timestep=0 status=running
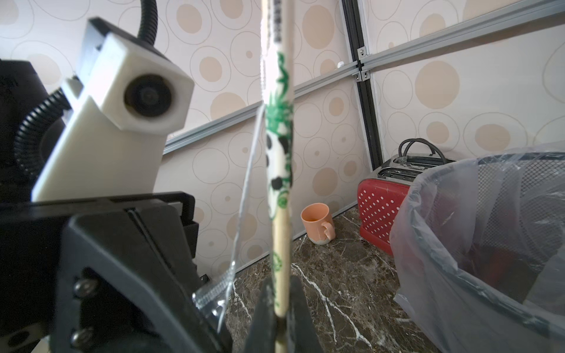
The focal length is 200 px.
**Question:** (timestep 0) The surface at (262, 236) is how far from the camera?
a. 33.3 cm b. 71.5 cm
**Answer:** b. 71.5 cm

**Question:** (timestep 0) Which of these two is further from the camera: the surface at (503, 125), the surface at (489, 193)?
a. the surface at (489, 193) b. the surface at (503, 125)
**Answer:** b. the surface at (503, 125)

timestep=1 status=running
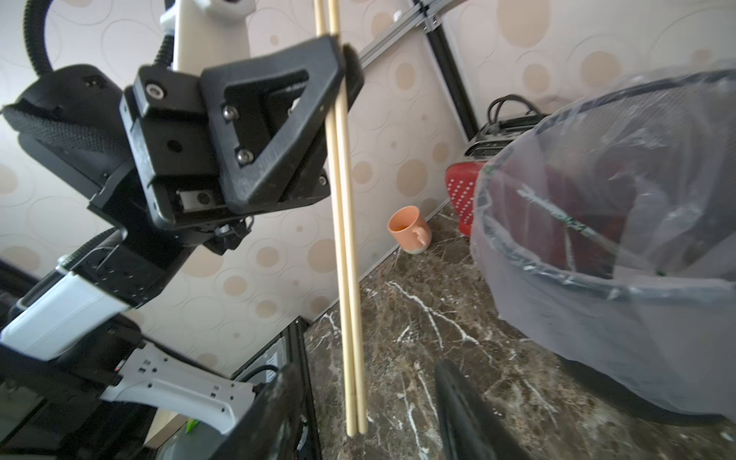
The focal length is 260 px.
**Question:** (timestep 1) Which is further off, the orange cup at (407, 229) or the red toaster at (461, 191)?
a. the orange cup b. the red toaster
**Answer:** a. the orange cup

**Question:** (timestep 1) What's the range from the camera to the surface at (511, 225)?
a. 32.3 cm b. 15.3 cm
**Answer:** a. 32.3 cm

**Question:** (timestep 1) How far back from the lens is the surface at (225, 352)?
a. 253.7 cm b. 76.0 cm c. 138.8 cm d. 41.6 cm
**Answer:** b. 76.0 cm

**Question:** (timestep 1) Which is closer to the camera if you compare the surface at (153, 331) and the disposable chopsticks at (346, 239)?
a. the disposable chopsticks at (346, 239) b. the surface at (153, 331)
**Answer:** a. the disposable chopsticks at (346, 239)

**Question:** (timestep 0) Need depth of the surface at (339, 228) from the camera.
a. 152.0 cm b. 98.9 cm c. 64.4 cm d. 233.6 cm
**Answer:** c. 64.4 cm

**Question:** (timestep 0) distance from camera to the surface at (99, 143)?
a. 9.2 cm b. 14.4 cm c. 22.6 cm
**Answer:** a. 9.2 cm

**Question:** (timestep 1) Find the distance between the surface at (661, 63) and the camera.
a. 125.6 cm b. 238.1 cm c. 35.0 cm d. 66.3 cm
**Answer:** c. 35.0 cm

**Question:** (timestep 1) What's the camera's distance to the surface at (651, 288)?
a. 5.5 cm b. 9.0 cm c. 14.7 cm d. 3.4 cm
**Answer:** c. 14.7 cm

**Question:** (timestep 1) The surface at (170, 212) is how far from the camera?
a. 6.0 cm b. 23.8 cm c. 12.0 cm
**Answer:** c. 12.0 cm

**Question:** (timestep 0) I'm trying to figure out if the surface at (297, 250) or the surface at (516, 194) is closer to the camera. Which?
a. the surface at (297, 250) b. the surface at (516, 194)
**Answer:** b. the surface at (516, 194)

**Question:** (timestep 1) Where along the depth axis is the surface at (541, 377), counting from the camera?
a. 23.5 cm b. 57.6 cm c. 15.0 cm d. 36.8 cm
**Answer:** d. 36.8 cm

